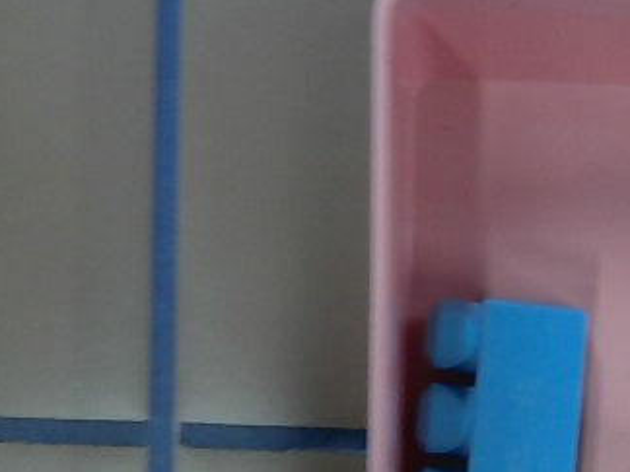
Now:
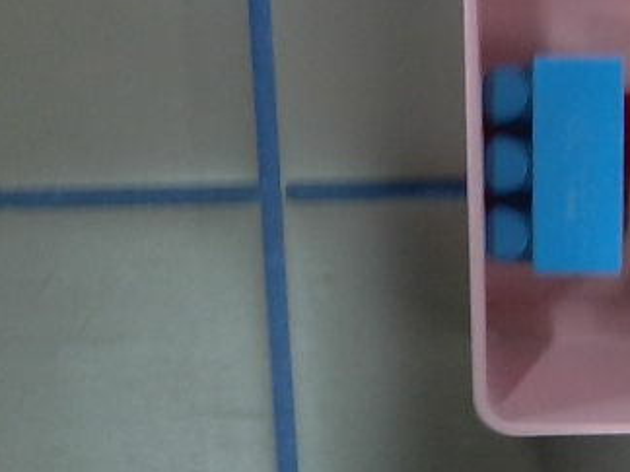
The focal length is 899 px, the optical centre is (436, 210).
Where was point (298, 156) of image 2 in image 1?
[198, 391]
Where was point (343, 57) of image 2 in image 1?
[258, 284]
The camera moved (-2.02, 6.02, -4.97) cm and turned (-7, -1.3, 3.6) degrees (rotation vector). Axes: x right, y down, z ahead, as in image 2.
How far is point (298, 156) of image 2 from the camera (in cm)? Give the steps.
Match in image 1: (198, 391)
Lens distortion: small
Corrected for the turn = (198, 391) rotated by (7, 1.3, -3.6) degrees = (232, 292)
Disparity in y = 292 - 156 = 136 px
Pixels from centre = 292 - 210 = 82 px
Depth = (focal length * move down - pixels from centre * move ahead) / disparity = (899 * 6.02 - 82 * (-4.97)) / 136 = (5411.98 - (-407.54)) / 136 = 5819.52 / 136 = 42.8 cm
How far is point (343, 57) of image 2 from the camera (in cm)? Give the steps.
Match in image 1: (258, 284)
Lens distortion: small
Corrected for the turn = (258, 284) rotated by (7, 1.3, -3.6) degrees = (281, 184)
Disparity in y = 184 - 57 = 127 px
Pixels from centre = 184 - 210 = -26 px
Depth = (focal length * move down - pixels from centre * move ahead) / disparity = (899 * 6.02 - (-26) * (-4.97)) / 127 = (5411.98 - 129.22) / 127 = 5282.76 / 127 = 41.6 cm
